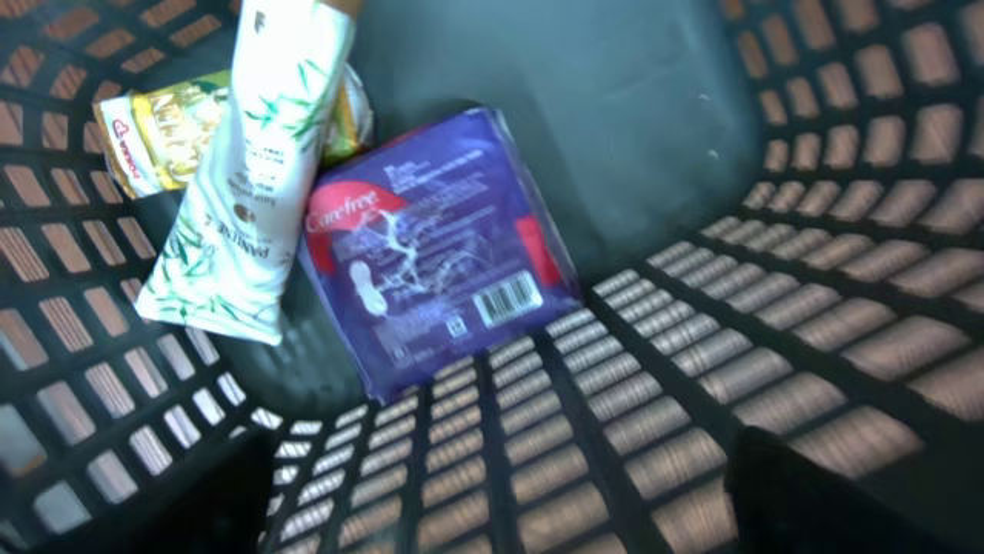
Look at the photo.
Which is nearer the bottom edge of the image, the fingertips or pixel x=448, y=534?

pixel x=448, y=534

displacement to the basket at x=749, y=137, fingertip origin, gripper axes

6.1 inches right, 0.6 inches up, 9.4 inches forward

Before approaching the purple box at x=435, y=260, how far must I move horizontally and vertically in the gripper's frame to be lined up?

1.2 inches left, 1.3 inches down

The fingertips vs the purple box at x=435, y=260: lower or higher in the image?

lower

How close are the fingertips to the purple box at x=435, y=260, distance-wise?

6.7 inches

